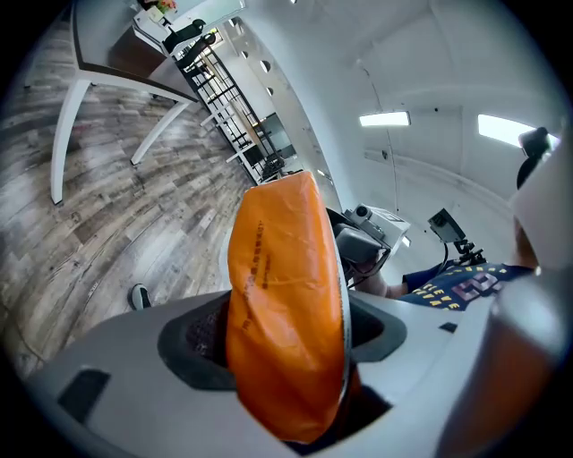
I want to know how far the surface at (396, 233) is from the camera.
0.5 feet.
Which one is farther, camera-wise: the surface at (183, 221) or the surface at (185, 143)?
The surface at (185, 143).
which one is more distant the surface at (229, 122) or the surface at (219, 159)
The surface at (229, 122).
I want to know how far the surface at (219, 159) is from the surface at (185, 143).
2.7 feet.
